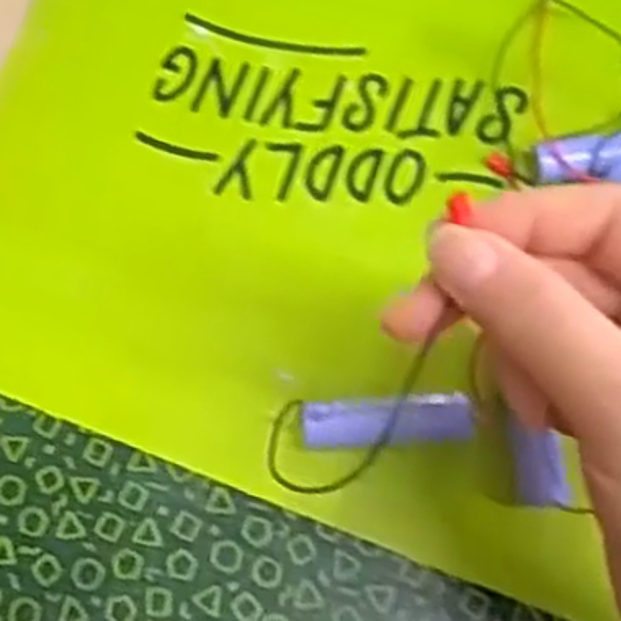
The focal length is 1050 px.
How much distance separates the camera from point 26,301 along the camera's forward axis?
1.135ft

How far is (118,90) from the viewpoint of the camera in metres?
0.375

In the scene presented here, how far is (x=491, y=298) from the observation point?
0.246 m

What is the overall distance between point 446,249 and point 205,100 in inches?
6.20

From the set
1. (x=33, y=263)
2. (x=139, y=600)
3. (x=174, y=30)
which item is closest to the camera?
(x=139, y=600)

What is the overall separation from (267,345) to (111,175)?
3.24 inches

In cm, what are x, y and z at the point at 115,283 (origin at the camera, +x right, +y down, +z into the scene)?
(-6.6, -0.9, 35.2)

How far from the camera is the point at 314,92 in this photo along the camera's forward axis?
1.244ft

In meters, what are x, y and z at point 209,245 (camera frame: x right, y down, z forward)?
(-0.035, -0.022, 0.359)

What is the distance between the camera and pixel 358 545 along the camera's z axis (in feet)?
1.080

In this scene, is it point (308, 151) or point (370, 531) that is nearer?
point (370, 531)

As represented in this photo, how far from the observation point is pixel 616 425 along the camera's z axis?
23.3 centimetres

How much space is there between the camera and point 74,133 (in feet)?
1.207

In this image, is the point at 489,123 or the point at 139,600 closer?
the point at 139,600

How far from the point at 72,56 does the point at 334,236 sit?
119mm

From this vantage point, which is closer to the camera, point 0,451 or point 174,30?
point 0,451

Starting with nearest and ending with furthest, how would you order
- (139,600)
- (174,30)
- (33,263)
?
(139,600) → (33,263) → (174,30)

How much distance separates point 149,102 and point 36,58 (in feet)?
0.152

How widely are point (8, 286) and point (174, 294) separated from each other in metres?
0.056

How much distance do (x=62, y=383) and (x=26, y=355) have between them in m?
0.015

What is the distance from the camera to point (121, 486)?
329mm

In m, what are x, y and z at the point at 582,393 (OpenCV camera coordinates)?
(0.056, 0.016, 0.235)

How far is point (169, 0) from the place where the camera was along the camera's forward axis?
1.267 ft
